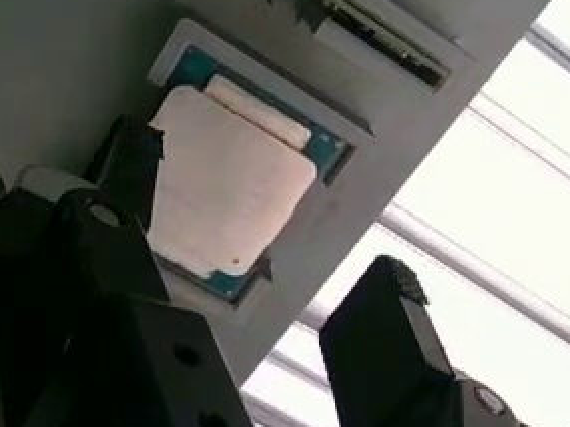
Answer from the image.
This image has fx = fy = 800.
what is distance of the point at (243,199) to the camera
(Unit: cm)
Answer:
20.2
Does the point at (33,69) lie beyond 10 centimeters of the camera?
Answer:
yes
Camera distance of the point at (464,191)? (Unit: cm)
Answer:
23.0
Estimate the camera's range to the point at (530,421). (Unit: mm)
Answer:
267
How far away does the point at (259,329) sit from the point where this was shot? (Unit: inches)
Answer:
9.3
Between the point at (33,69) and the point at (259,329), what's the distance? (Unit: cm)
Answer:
9.8
